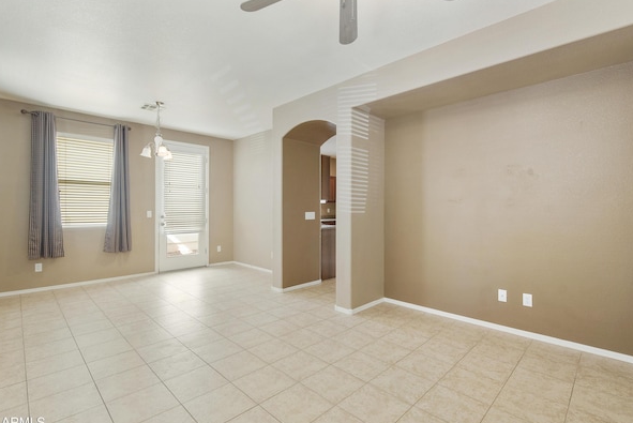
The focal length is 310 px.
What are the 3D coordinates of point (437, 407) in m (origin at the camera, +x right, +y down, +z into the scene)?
(0.76, 1.24, 1.93)

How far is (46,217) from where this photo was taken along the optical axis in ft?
14.1

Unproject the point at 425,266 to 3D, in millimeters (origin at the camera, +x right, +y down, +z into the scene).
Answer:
(1292, 650, 3654)

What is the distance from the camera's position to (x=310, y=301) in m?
4.03

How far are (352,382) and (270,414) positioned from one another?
64 centimetres

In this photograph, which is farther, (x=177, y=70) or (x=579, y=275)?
(x=177, y=70)

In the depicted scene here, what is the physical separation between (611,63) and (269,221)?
190 inches

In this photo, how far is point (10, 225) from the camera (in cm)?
414

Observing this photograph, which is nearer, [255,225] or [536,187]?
[536,187]

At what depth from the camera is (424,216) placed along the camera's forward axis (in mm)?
3671

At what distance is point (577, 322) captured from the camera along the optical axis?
270 centimetres

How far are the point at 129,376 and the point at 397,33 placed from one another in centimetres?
342

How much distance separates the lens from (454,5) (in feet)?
7.34

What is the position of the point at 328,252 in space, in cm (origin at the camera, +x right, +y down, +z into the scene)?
(20, 71, 530)

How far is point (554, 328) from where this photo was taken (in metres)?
2.81

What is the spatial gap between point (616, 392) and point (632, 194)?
1.49 meters

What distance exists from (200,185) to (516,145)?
5.35m

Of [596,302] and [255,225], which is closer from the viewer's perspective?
[596,302]

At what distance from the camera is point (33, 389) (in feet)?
6.74

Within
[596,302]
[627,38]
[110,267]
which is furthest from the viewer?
[110,267]

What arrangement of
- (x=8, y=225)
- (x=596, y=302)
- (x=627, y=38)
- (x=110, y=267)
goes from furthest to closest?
(x=110, y=267), (x=8, y=225), (x=596, y=302), (x=627, y=38)

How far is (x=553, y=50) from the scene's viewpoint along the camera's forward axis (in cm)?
229

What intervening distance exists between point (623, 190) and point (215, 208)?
19.7ft
